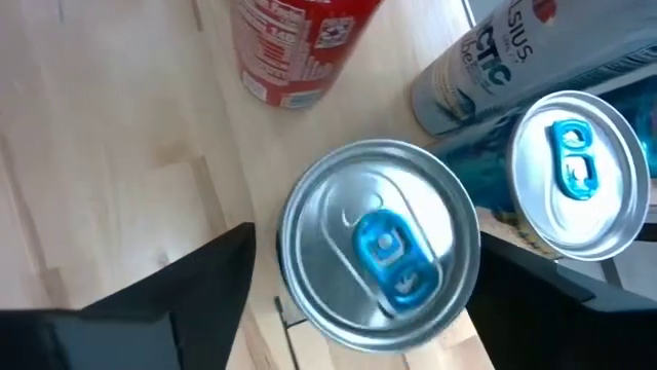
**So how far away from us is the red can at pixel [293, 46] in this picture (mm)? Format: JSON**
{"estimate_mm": 140}

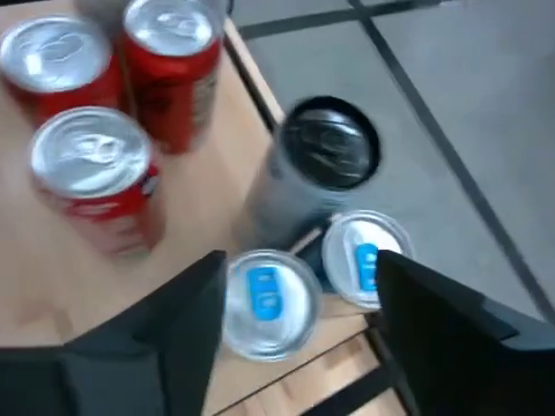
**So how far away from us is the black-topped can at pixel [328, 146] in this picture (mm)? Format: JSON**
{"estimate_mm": 190}

